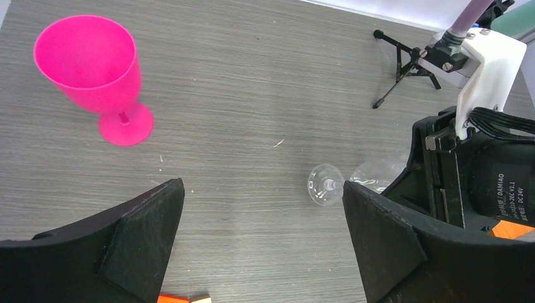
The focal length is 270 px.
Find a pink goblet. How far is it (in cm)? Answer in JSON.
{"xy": [84, 50], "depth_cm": 29.1}
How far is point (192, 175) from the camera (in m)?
0.41
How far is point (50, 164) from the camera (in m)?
0.36
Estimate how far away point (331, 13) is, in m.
0.59
